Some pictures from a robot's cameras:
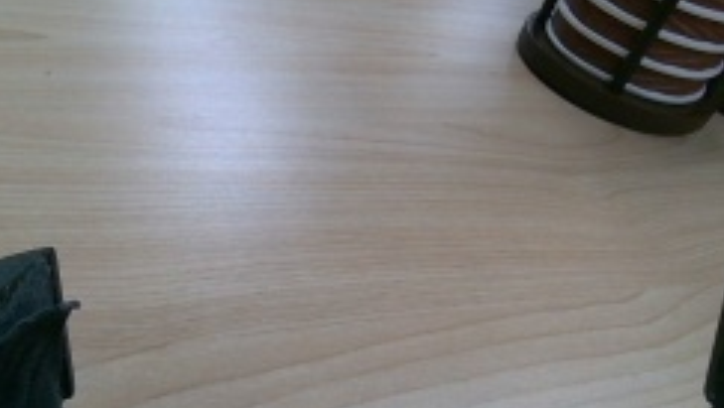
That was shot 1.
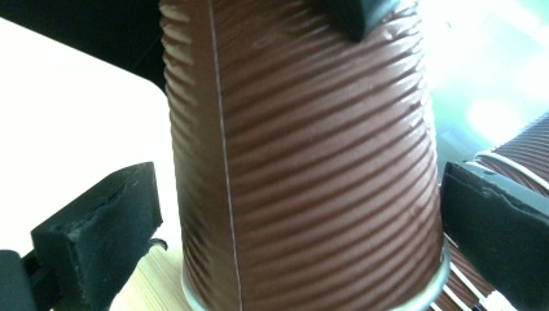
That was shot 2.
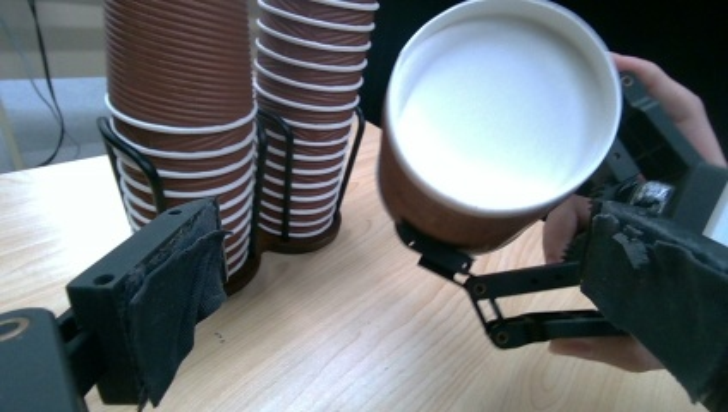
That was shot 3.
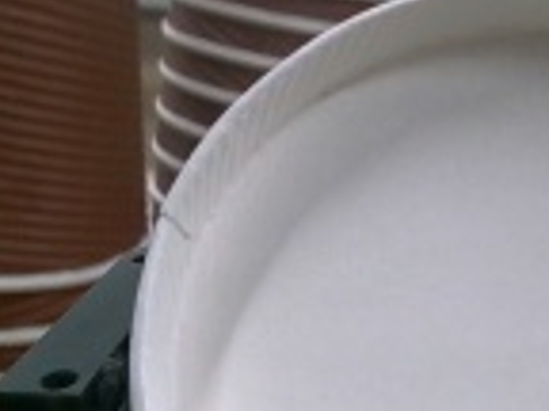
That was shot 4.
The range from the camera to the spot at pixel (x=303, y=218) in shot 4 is nine centimetres.
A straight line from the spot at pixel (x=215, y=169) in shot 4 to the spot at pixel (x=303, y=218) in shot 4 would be one centimetre long.
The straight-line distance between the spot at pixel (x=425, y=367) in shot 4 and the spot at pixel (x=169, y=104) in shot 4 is twenty-four centimetres.
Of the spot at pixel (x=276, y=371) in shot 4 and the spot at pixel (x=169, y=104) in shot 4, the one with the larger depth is the spot at pixel (x=169, y=104) in shot 4.
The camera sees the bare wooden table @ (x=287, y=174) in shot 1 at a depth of twenty-two centimetres.
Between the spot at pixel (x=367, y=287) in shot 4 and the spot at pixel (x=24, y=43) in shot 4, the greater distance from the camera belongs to the spot at pixel (x=24, y=43) in shot 4.
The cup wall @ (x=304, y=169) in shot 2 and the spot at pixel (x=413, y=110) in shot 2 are three centimetres apart.
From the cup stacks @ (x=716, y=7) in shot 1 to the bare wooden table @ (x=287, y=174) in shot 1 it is twenty-one centimetres.
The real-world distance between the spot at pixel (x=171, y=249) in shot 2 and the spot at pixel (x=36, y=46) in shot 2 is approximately thirty-one centimetres.
